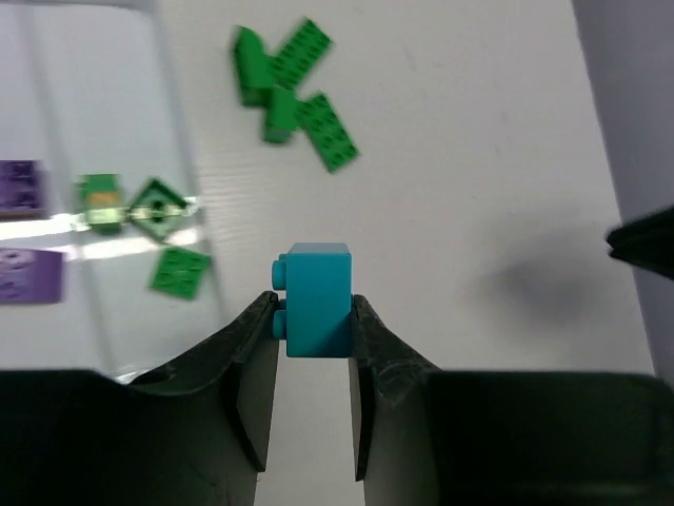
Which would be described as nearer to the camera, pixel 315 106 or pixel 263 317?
pixel 263 317

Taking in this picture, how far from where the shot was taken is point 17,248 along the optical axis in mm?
260

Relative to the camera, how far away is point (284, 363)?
329mm

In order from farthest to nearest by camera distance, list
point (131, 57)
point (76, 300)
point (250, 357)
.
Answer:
point (131, 57), point (76, 300), point (250, 357)

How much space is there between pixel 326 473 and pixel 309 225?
0.205m

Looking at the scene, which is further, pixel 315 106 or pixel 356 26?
pixel 356 26

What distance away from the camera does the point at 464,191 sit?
41.9 centimetres

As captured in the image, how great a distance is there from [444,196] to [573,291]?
0.206 meters

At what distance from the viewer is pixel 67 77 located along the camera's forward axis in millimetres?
279

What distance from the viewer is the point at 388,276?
1.227 feet

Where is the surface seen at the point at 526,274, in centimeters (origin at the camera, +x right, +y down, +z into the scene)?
(21.3, 1.9, 44.5)

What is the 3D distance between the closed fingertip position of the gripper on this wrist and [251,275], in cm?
18.3

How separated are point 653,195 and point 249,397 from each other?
629 millimetres

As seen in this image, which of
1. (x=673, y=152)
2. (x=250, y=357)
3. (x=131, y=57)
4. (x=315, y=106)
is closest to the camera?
(x=250, y=357)

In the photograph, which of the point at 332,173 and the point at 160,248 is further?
the point at 332,173

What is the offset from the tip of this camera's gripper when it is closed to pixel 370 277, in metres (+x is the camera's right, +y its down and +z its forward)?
(0.042, 0.002, 0.217)

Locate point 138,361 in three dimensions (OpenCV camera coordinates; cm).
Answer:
(-13.2, 7.2, 28.4)

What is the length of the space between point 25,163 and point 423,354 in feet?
1.107

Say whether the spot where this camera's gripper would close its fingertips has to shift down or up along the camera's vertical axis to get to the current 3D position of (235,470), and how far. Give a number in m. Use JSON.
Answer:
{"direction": "down", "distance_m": 0.025}

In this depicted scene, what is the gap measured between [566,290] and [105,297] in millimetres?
462

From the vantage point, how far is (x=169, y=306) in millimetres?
295

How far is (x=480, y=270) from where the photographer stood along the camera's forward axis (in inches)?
16.50

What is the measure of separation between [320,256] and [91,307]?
0.720 ft

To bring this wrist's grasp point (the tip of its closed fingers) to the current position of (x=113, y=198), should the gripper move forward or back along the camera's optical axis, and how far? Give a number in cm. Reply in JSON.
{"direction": "forward", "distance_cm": 10.8}

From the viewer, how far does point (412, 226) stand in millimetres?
389

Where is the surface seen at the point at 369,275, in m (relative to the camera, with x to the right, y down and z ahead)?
(0.035, 0.016, 0.366)

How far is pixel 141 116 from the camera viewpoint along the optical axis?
0.973 feet
